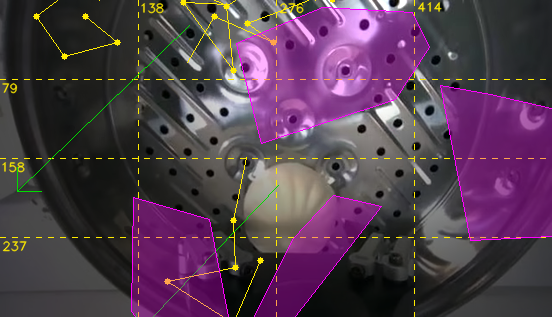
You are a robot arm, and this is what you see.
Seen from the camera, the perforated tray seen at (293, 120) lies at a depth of 22 centimetres.
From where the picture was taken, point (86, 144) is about 19 centimetres away.
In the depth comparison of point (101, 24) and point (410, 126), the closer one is point (101, 24).
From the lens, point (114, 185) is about 21 centimetres away.
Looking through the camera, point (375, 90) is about 21 centimetres away.
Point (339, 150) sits 22 centimetres from the camera.
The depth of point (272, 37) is 20 centimetres.
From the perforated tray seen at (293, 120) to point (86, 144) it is 15 centimetres.
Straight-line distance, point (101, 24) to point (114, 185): 11 centimetres.
